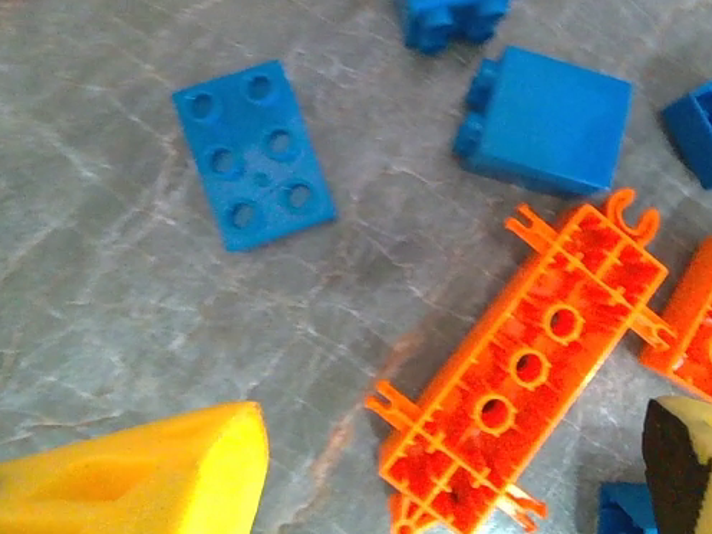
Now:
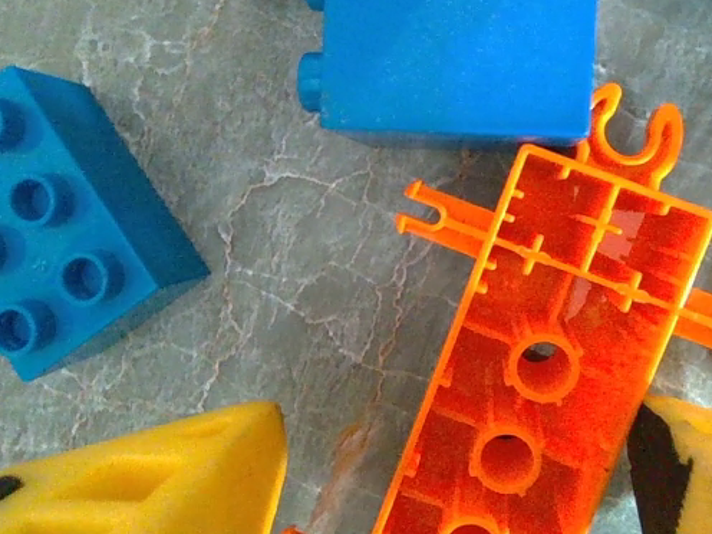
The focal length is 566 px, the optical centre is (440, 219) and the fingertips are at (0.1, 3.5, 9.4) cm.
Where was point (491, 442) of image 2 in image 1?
[523, 356]
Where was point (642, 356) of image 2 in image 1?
[611, 331]
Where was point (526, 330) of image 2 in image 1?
[557, 300]
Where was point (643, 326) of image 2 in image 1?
[615, 315]
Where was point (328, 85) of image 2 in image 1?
[489, 132]
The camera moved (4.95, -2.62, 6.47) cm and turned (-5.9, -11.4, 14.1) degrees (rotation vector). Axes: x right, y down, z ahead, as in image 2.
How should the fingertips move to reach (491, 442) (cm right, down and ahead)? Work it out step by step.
Same point in image 1: (523, 356)
Lens distortion: small
Without the rotation = (523, 356) rotated by (5.9, 11.4, -14.1) degrees = (665, 263)
Parallax in y = 263 − 442 = -179 px
Pixels from centre = 263 − 219 = 44 px
Depth = (focal length × move down − pixels from centre × move ahead) / parallax = (566 × (-2.62) − 44 × 6.47) / (-179) = (-1482.92 − 284.68) / (-179) = -1767.6 / (-179) = 9.9 cm
Right of the camera = (x − centre x) × depth / focal length = (491 − 440) × 9.9 / 566 = 0.9 cm
Down from the camera = (y − centre y) × depth / focal length = (442 − 219) × 9.9 / 566 = 3.9 cm
From the fingertips = (right, down, depth) − fingertips = (0.9, 3.9, 9.9) − (0.1, 3.5, 9.4) = (0.8, 0.4, 0.5) cm
Between the fingers? yes
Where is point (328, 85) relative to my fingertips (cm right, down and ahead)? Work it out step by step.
Same point in image 1: (489, 132)
Lens distortion: small
Without the rotation = (489, 132) rotated by (5.9, 11.4, -14.1) degrees = (576, 43)
Parallax in x = 576 − 328 = 248 px
Pixels from centre = 576 − 440 = 136 px
Depth = (focal length × move right − pixels from centre × move ahead) / parallax = (566 × 4.95 − 136 × 6.47) / 248 = (2801.7 − 879.92) / 248 = 1921.78 / 248 = 7.7 cm
Right of the camera = (x − centre x) × depth / focal length = (328 − 440) × 7.7 / 566 = -1.5 cm
Down from the camera = (y − centre y) × depth / focal length = (85 − 219) × 7.7 / 566 = -1.8 cm
From the fingertips = (right, down, depth) − fingertips = (-1.5, -1.8, 7.7) − (0.1, 3.5, 9.4) = (-1.6, -5.3, -1.7) cm
Between the fingers? no
